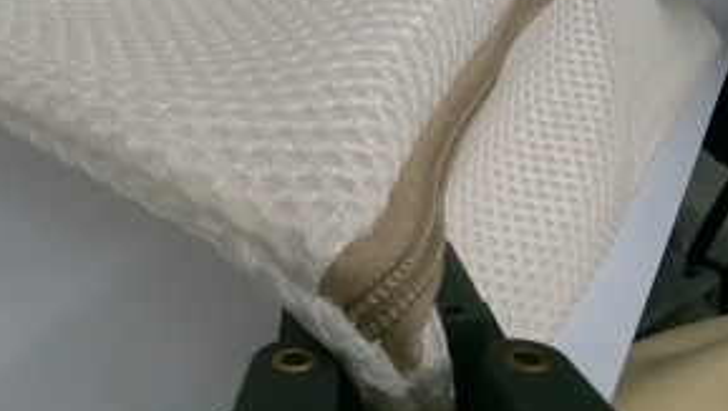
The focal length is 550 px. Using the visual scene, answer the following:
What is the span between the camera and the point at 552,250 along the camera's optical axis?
13.4cm

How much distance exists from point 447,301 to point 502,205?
54 millimetres

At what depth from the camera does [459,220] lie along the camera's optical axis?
12.5cm

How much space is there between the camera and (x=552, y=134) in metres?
0.161

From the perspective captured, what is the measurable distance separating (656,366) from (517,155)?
0.140 m

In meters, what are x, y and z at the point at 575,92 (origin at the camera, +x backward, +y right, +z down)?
(-0.176, 0.065, -0.035)

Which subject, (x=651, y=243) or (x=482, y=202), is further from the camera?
(x=651, y=243)

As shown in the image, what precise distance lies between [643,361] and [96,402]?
22.1cm

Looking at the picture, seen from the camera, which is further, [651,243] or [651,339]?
[651,339]

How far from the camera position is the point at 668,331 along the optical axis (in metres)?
0.268

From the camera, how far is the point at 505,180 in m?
0.138

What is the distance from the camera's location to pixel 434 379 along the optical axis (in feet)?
0.246

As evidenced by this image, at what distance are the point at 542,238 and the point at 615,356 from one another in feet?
0.174

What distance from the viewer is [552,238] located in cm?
13.5

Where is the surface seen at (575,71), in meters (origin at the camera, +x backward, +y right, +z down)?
(-0.181, 0.066, -0.042)

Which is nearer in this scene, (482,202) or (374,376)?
(374,376)

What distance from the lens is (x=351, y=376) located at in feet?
0.242
